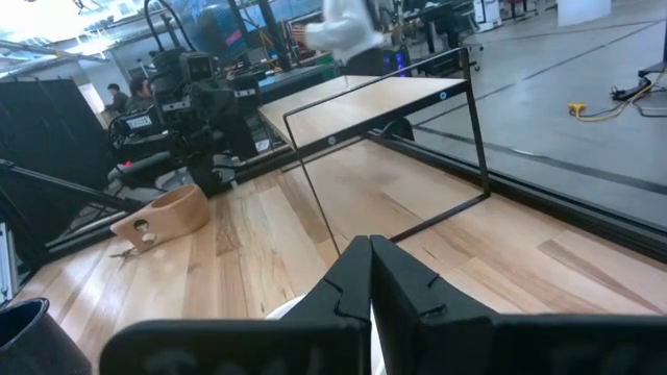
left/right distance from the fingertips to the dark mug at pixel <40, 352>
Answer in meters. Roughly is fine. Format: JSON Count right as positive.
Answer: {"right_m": -0.27}
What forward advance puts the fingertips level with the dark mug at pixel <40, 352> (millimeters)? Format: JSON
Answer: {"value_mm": 126}
